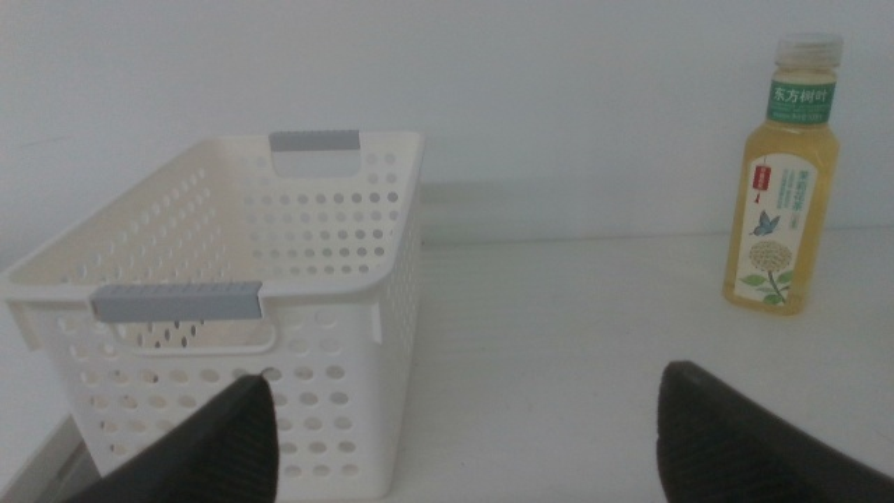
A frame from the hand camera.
How far is it from the fingertips to the bottle at x=789, y=158?
About 16.5 in.
